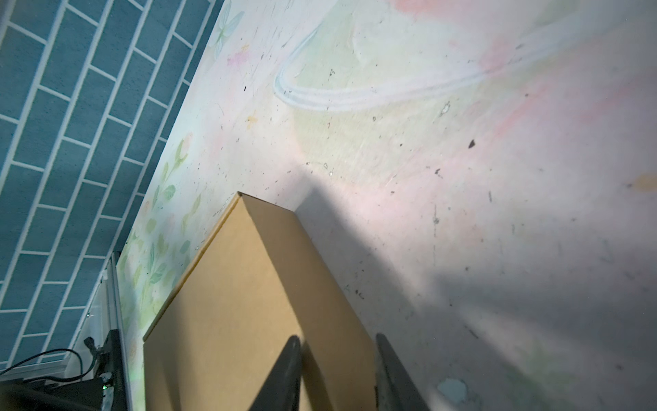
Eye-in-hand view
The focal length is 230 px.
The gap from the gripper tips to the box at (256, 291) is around 52 millimetres.
